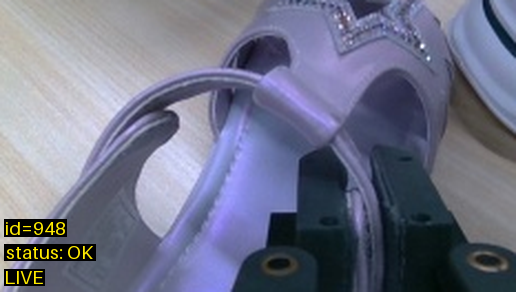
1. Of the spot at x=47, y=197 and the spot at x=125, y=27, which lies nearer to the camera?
The spot at x=47, y=197.
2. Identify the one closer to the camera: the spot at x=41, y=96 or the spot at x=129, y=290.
The spot at x=129, y=290.
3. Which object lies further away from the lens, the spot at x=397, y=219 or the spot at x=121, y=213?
The spot at x=121, y=213.
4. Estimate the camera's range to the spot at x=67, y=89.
18.2 centimeters.
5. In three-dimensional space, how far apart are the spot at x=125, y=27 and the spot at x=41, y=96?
4.2 centimeters.
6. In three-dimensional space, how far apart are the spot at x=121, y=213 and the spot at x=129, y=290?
1.9 centimeters.
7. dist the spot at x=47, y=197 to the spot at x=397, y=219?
11.9 centimeters.
